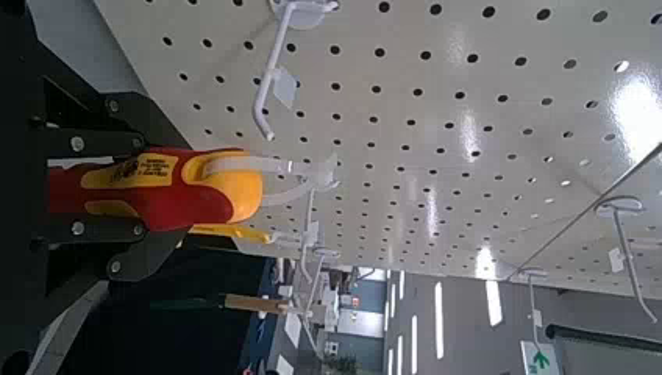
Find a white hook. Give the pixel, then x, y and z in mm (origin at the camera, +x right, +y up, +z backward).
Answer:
(277, 71), at (-27, 58, -162)

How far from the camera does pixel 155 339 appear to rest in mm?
1432

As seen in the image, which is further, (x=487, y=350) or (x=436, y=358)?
(x=436, y=358)

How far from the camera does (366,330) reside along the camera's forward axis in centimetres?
341.4

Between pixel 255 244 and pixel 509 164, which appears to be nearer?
pixel 509 164

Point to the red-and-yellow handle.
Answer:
[156, 188]

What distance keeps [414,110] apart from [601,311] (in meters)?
3.071

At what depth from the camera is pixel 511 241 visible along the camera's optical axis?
394 millimetres

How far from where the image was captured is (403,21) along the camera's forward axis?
197 millimetres

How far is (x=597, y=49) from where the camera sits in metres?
0.195

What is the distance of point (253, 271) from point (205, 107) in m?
1.498

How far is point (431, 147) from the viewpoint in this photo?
281 millimetres

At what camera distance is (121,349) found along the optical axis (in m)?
1.388

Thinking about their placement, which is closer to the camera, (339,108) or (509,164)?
(339,108)

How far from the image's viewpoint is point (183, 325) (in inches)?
58.46

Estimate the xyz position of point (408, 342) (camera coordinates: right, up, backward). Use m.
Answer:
(0.712, -1.439, -3.203)

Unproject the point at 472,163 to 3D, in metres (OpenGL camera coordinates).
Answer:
(0.119, 0.024, -0.290)

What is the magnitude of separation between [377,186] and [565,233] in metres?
0.216

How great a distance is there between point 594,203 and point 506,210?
0.244 ft
